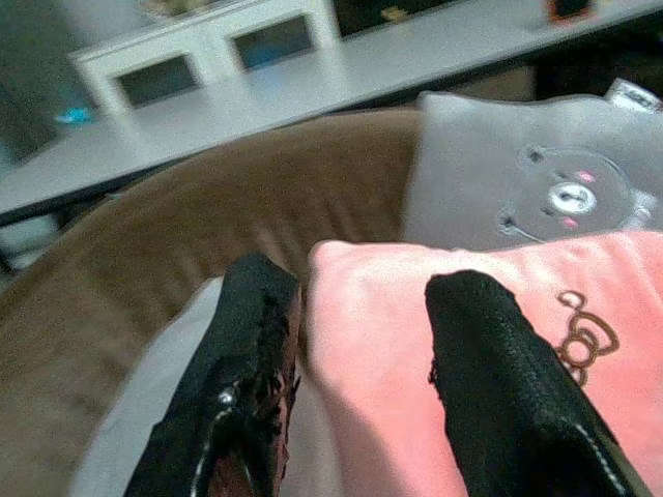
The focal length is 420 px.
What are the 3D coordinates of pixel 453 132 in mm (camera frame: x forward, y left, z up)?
(403, -115, 107)

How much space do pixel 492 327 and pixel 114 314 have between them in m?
0.483

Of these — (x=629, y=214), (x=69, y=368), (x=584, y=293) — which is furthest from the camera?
(x=69, y=368)

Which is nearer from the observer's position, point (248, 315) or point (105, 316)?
point (248, 315)

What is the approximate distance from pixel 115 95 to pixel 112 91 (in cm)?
1.3

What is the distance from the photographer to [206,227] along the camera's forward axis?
498mm

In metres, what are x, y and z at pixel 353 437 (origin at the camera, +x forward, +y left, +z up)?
(0.239, -0.012, -0.109)

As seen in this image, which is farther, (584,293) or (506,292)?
(584,293)

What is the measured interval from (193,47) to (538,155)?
3.524 feet

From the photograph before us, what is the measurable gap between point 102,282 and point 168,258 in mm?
75

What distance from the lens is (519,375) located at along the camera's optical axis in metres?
0.065

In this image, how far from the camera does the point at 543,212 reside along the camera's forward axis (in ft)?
1.041

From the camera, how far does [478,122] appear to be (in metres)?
0.386

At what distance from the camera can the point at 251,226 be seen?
0.503 m

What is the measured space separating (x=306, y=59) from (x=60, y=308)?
75.7cm

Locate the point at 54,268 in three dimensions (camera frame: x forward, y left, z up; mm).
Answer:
(467, 310, -27)

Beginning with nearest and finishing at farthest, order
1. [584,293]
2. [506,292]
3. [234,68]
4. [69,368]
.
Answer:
[506,292] < [584,293] < [69,368] < [234,68]

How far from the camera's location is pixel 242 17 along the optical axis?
1106mm

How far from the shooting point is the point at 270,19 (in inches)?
44.16

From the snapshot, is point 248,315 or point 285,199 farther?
point 285,199

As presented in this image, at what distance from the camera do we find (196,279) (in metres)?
0.492

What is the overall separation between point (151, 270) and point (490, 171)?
375 mm

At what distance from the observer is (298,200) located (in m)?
0.507
